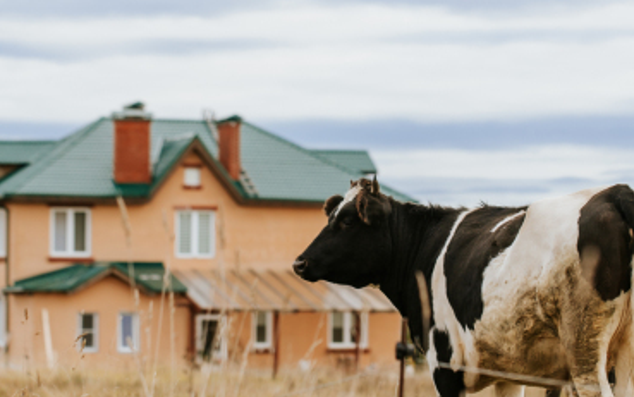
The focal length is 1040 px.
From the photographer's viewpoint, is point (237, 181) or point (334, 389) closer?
point (334, 389)

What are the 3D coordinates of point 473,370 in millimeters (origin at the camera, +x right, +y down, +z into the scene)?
(934, 1027, 6240)

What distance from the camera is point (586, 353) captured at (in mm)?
6111

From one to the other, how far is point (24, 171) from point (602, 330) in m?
31.0

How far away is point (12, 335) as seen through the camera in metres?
31.2

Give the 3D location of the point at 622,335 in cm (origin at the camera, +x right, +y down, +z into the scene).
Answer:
(181, 82, 624)

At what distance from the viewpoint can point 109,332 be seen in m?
31.5

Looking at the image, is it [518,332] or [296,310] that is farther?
[296,310]

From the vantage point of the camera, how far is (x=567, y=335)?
6.15 meters

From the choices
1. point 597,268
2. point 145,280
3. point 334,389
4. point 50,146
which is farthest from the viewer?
point 50,146

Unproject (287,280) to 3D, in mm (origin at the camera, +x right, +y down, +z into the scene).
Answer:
(-958, 2701, 34087)

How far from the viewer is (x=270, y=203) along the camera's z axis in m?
35.2

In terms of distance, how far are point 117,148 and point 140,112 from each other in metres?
1.38

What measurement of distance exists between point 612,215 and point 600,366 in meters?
0.89

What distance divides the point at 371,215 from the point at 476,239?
1275mm

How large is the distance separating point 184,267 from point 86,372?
19.3 m

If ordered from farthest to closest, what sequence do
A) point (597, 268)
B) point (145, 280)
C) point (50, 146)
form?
point (50, 146)
point (145, 280)
point (597, 268)

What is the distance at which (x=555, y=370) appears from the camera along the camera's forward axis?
6.64 meters

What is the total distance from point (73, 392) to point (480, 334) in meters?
5.40

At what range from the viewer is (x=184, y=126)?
1533 inches

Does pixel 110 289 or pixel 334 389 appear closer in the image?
pixel 334 389

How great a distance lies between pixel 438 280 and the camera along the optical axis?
7.35 m

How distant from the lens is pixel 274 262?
35.3 m
